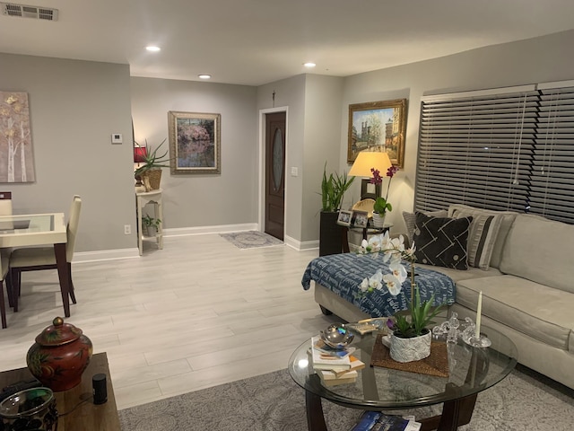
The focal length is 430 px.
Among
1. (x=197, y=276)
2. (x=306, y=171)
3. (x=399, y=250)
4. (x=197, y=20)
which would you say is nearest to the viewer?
(x=399, y=250)

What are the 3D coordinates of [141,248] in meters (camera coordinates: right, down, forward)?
(-1.86, 0.42, 5.56)

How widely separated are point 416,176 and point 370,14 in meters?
2.16

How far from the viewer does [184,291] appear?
4332 millimetres

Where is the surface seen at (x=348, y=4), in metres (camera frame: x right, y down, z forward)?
(0.39, -1.34, 2.76)

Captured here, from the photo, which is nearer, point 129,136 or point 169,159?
point 129,136

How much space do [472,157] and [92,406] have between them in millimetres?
3684

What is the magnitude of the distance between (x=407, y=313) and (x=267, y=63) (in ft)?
10.5

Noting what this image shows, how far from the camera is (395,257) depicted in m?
1.98

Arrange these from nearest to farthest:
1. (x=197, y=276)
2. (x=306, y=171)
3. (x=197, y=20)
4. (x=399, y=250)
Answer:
(x=399, y=250)
(x=197, y=20)
(x=197, y=276)
(x=306, y=171)

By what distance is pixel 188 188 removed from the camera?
6770 mm

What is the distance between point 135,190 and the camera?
18.4 ft

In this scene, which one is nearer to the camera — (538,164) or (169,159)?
(538,164)

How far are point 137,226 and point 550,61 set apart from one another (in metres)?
4.77

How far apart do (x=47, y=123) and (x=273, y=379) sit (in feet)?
12.9

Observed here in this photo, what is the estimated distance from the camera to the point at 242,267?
5.19 meters

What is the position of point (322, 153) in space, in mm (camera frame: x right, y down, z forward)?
(479, -831, 5883)

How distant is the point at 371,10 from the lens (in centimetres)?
287

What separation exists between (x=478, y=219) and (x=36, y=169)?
4614mm

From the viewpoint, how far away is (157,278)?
4.70m

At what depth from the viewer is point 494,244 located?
351 centimetres

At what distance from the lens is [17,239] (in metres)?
3.36

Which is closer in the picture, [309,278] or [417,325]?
[417,325]
